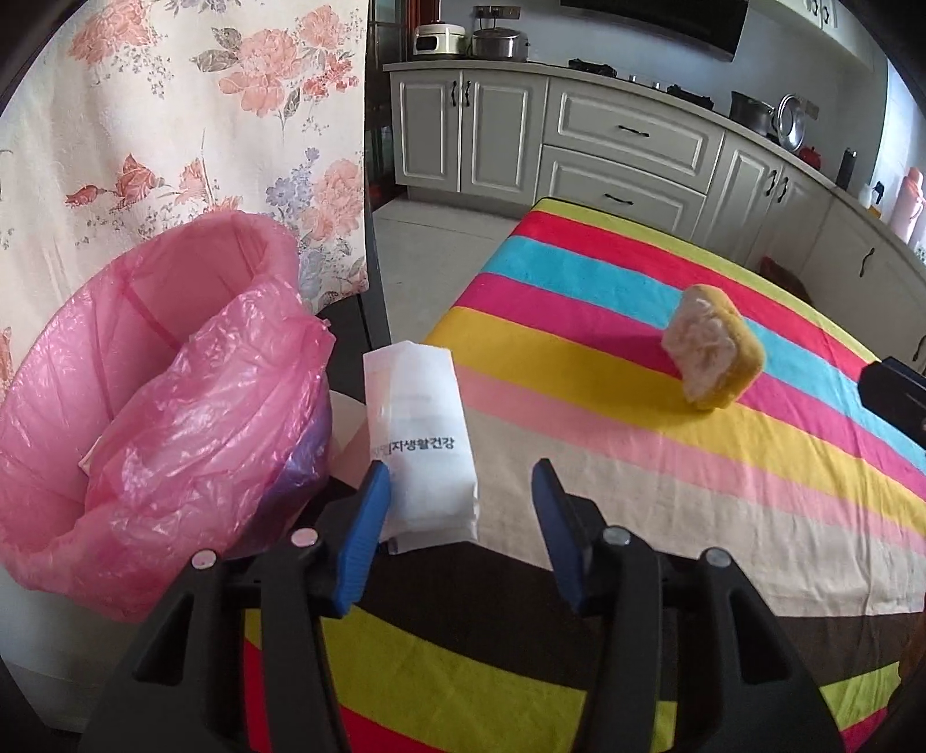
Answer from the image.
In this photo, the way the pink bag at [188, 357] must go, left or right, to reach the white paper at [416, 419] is right.
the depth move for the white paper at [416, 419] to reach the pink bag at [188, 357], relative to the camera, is closer
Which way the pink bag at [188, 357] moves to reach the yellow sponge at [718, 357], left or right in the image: right.
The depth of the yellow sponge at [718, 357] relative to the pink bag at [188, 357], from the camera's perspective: farther.
